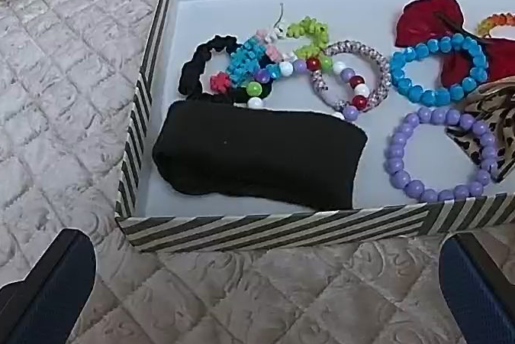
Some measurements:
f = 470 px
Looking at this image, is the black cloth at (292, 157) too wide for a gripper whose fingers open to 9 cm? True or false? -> False.
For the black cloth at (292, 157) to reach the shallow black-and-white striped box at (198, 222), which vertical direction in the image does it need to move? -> Down.
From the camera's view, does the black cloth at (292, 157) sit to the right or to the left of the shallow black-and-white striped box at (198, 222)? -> Right.
